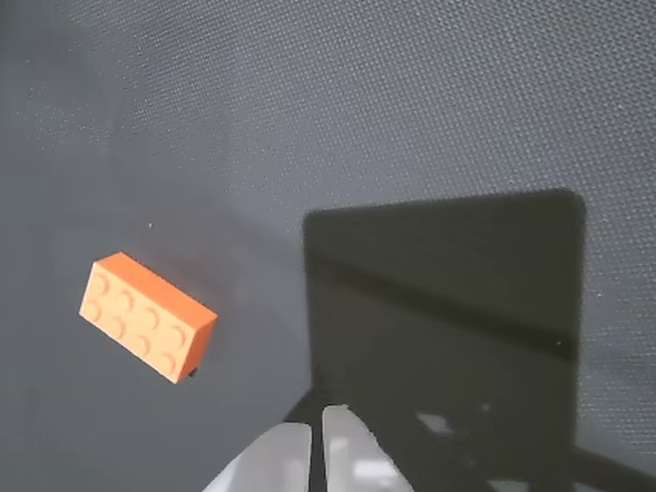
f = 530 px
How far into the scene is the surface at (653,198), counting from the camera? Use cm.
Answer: I'd estimate 9.4 centimeters.
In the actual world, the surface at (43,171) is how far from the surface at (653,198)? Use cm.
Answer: That's roughly 14.5 centimeters.
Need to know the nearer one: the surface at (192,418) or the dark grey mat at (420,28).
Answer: It's the dark grey mat at (420,28).
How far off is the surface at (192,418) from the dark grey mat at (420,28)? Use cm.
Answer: 11.1 centimeters or so.
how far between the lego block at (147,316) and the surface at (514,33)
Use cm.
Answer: ~9.9 centimeters
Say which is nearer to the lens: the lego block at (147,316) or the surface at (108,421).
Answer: The lego block at (147,316) is nearer.
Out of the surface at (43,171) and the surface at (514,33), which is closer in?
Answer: Closer: the surface at (514,33)
